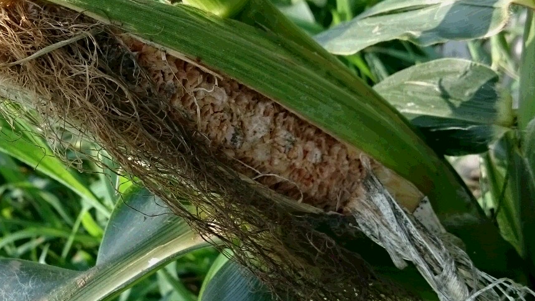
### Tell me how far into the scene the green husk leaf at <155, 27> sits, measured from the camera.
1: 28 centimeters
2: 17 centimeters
1

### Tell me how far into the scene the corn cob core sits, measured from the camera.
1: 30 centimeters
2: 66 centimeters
1

